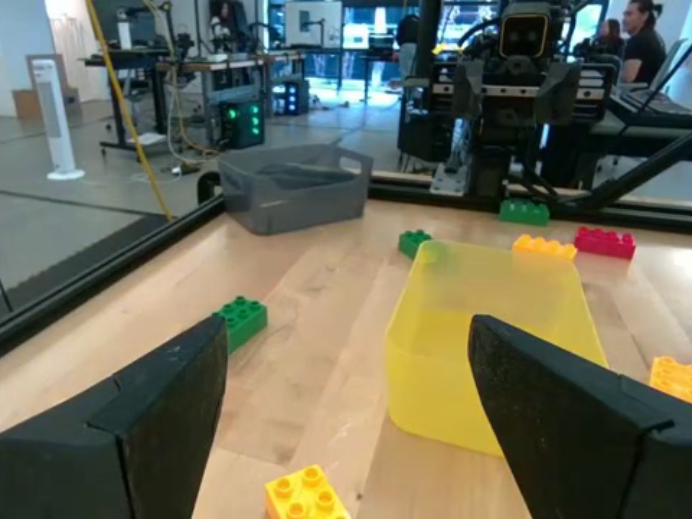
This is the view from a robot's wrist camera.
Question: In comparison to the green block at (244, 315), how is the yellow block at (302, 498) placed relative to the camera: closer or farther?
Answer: Closer.

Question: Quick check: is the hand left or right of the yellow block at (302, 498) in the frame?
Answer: Right.

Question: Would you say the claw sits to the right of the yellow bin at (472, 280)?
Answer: No.

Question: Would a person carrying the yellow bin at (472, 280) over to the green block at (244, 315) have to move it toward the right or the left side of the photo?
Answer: Left.

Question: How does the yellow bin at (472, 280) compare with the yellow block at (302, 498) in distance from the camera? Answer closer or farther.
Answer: Farther.

